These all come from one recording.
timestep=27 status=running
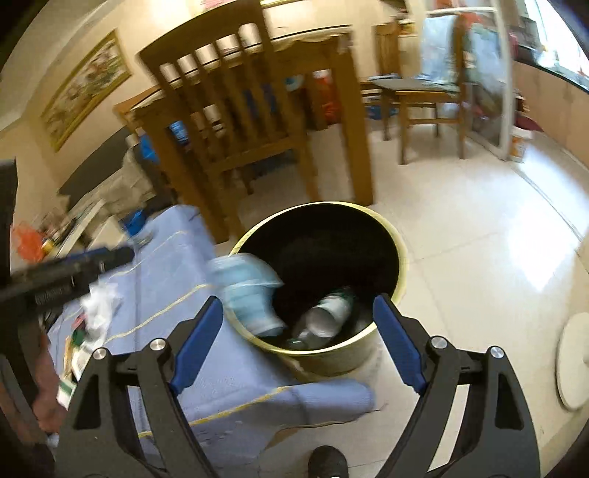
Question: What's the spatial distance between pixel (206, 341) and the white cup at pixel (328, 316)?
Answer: about 13.1 inches

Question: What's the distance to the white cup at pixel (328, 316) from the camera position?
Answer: about 15.3 inches

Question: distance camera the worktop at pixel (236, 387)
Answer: about 6.8 inches

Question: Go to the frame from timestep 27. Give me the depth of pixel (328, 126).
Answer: about 73.7 inches

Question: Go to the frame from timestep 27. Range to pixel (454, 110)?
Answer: about 44.6 inches

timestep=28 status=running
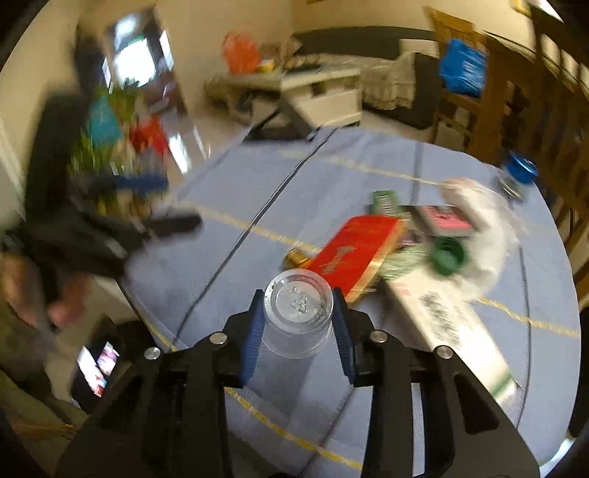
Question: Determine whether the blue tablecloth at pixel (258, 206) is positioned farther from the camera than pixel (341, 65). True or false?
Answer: false

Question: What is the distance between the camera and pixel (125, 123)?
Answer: about 28.8 inches

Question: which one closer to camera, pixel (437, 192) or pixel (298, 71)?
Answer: pixel (437, 192)

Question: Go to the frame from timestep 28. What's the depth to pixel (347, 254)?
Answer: about 7.1 inches

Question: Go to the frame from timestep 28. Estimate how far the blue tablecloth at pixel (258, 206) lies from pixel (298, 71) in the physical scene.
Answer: about 48.9 inches

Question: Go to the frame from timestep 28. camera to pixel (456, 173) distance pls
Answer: about 10.5 inches

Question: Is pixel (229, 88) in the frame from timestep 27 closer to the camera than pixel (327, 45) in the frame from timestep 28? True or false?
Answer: true

